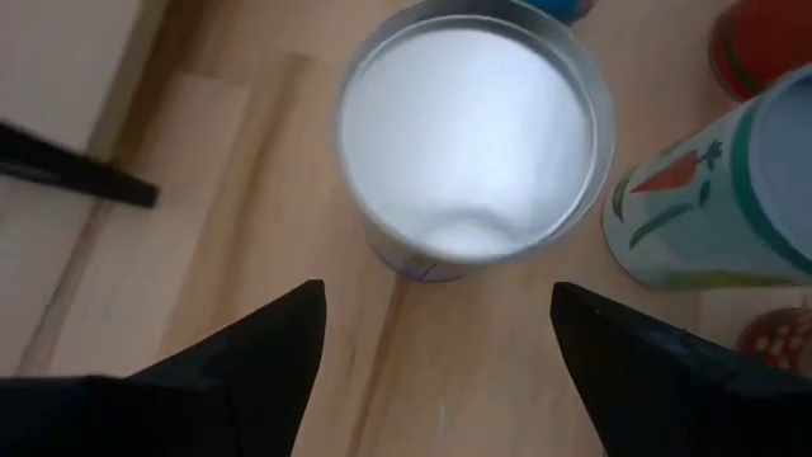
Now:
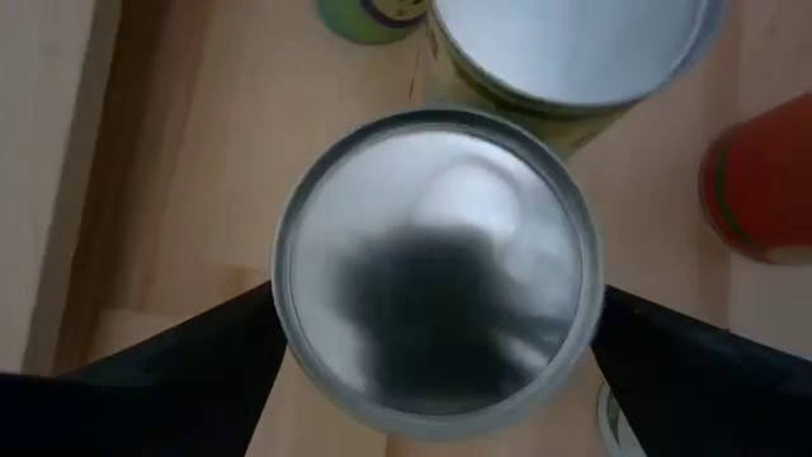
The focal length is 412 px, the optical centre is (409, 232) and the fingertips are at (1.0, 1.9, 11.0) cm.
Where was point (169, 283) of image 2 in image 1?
[237, 58]
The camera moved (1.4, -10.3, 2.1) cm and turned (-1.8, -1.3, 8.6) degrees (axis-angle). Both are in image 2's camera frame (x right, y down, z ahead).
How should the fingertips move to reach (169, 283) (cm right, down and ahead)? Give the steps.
In image 1: (237, 58)
Lens distortion: small
Without the rotation = (237, 58) rotated by (1.8, 1.3, -8.6) degrees = (221, 72)
Parallax in y = 72 − 283 = -211 px
Pixels from centre = 72 − 232 = -160 px
Depth = (focal length × move down − pixels from centre × move ahead) ÷ parallax = (412 × (-10.3) − (-160) × 2.1) ÷ (-211) = (-4243.6 − (-336)) ÷ (-211) = -3907.6 ÷ (-211) = 18.5 cm
Right of the camera = (x − centre x) × depth ÷ focal length = (169 − 409) × 18.5 ÷ 412 = -10.8 cm
Down from the camera = (y − centre y) × depth ÷ focal length = (283 − 232) × 18.5 ÷ 412 = 2.3 cm
From the fingertips = (right, down, depth) − fingertips = (-10.8, 2.3, 18.5) − (1.0, 1.9, 11.0) = (-11.8, 0.4, 7.5) cm
Would closing now pinch that exact spot? no
